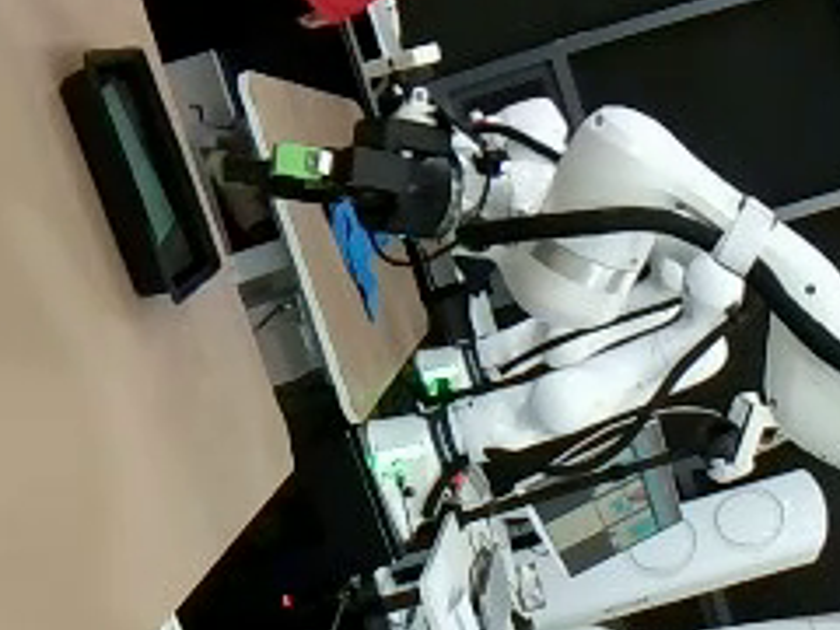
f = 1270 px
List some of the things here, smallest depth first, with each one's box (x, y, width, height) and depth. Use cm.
black tray: [60, 49, 160, 252], 88.9 cm
blue cloth: [329, 203, 49, 119], 226.7 cm

